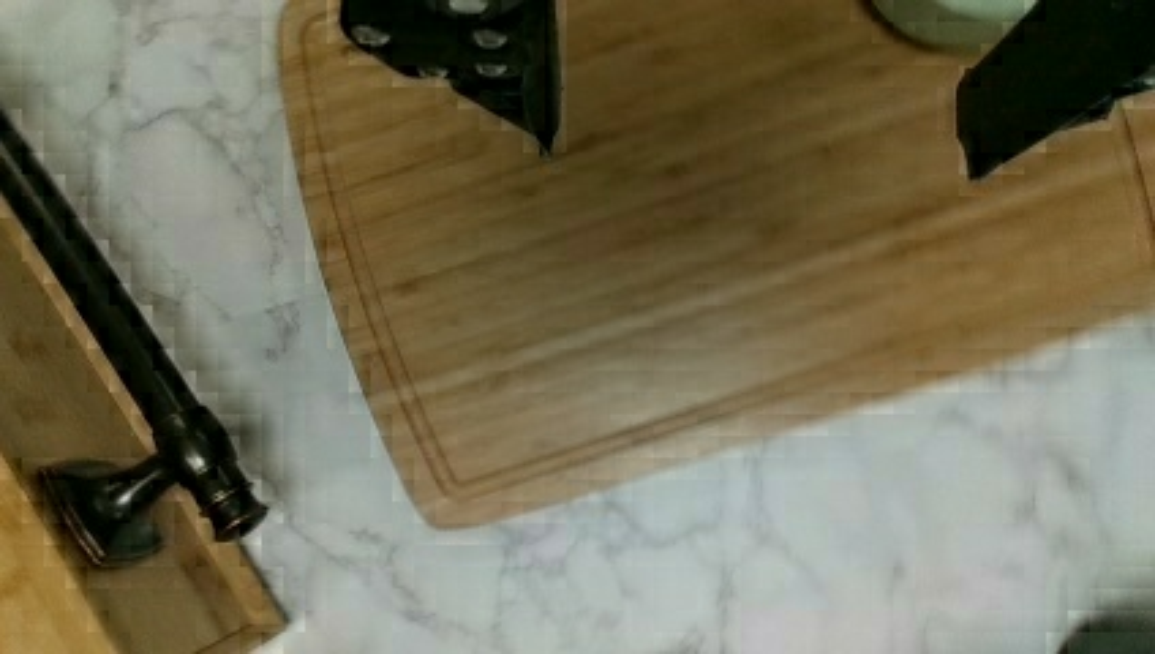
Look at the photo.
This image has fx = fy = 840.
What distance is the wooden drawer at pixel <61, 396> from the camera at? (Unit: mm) 389 mm
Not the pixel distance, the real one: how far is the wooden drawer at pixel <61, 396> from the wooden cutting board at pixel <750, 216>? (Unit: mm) 340 mm
